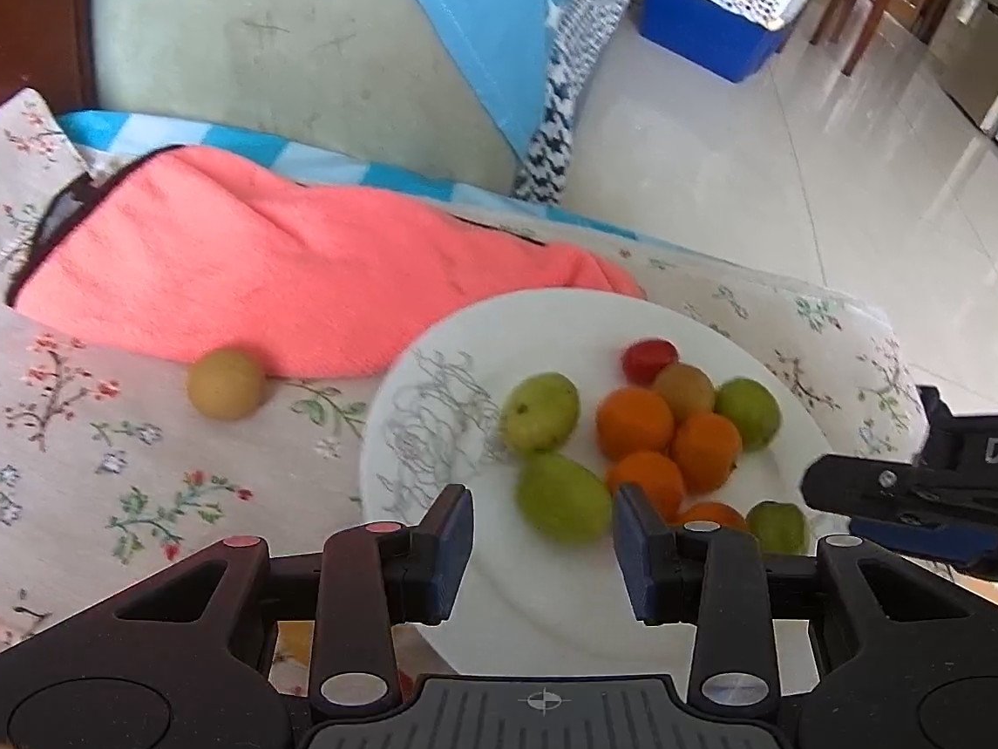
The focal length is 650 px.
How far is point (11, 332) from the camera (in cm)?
21.7
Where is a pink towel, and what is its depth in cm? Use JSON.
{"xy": [285, 264], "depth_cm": 25.7}
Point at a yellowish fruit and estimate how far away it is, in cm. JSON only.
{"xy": [226, 384], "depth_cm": 21.8}
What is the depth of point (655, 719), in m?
0.06
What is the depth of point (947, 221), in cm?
145.4
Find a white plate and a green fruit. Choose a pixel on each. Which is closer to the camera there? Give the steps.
White plate: at (451, 351), depth ~ 26.1 cm
Green fruit: at (564, 497), depth ~ 21.0 cm
Compare the depths: 21.0 < 26.1
Closer to the camera: green fruit
